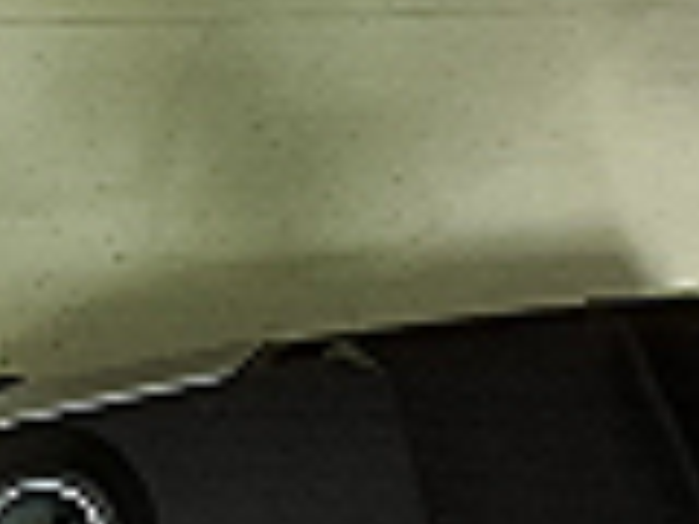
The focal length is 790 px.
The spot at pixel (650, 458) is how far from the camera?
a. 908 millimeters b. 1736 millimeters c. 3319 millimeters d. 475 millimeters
d
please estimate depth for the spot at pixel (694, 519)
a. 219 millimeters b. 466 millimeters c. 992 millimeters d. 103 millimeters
b
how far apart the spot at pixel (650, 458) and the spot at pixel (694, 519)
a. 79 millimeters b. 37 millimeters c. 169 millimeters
b
